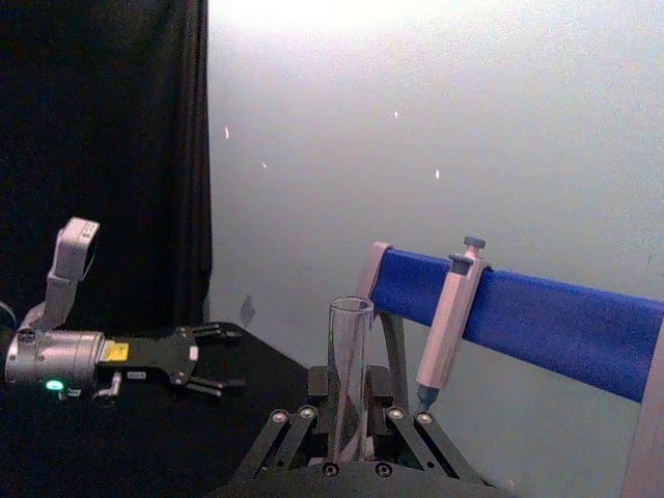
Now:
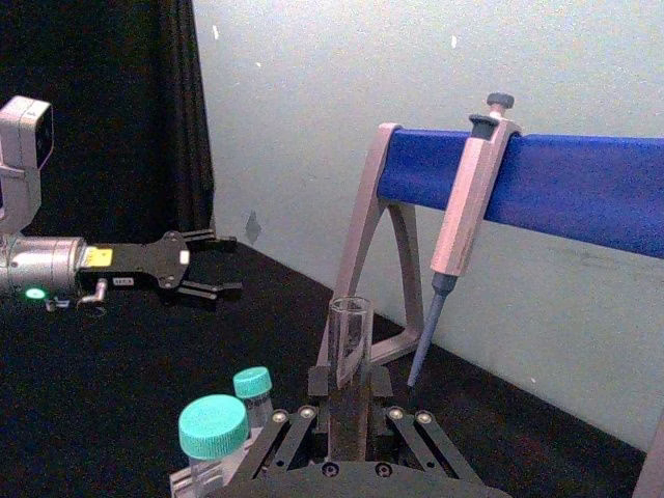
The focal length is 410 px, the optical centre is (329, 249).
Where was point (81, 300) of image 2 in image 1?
[97, 393]
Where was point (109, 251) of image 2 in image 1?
[125, 346]
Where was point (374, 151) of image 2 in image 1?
[368, 265]
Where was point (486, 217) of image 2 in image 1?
[463, 337]
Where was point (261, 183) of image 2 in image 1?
[259, 270]
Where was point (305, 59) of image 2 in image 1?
[307, 168]
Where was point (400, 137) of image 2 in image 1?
[392, 256]
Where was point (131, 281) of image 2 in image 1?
[143, 375]
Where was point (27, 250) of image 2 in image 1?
[54, 344]
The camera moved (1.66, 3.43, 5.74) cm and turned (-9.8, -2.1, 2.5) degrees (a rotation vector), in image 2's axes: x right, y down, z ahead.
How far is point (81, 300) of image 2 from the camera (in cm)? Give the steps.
Match in image 1: (97, 393)
Lens distortion: small
Corrected for the turn = (97, 393) rotated by (9.8, 2.1, -2.5) degrees = (131, 325)
Parallax in x = 131 - 81 = 50 px
Pixels from centre = 131 - 329 = -198 px
Depth = (focal length × move right - pixels from centre × move ahead) / parallax = (410 × 1.66 - (-198) × 5.74) / 50 = (680.6 - (-1136.52)) / 50 = 1817.12 / 50 = 36.3 cm
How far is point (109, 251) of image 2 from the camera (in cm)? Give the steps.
Match in image 1: (125, 346)
Lens distortion: small
Corrected for the turn = (125, 346) rotated by (9.8, 2.1, -2.5) degrees = (151, 281)
Parallax in x = 151 - 109 = 42 px
Pixels from centre = 151 - 329 = -178 px
Depth = (focal length × move right - pixels from centre × move ahead) / parallax = (410 × 1.66 - (-178) × 5.74) / 42 = (680.6 - (-1021.72)) / 42 = 1702.32 / 42 = 40.5 cm
